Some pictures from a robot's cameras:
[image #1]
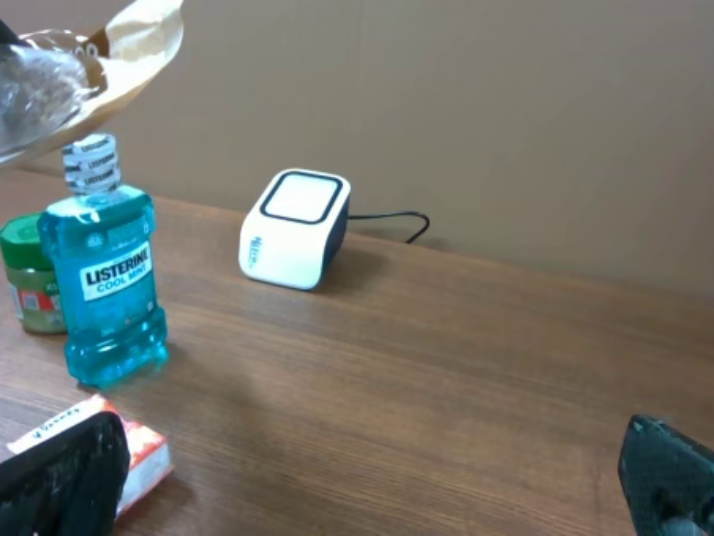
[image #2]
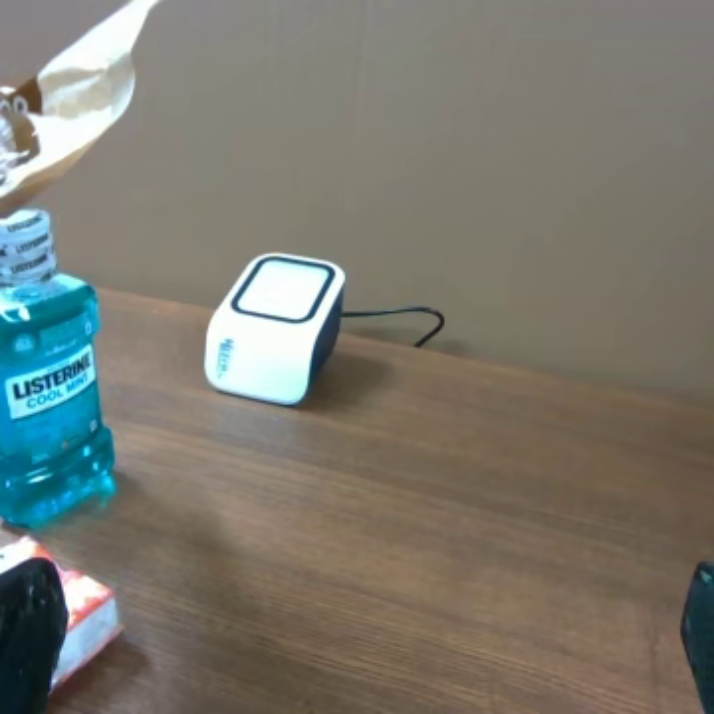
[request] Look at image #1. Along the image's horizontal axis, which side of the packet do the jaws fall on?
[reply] right
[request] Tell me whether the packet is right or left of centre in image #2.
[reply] left
